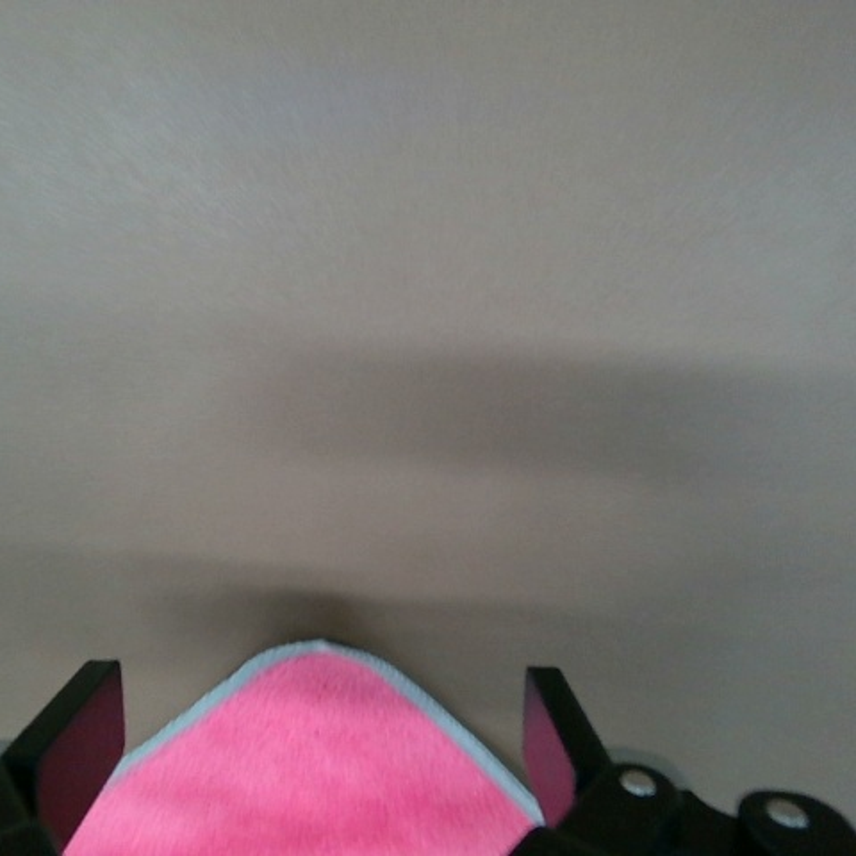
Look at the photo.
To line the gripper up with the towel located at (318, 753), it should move one centimetre to the left and five centimetres down.
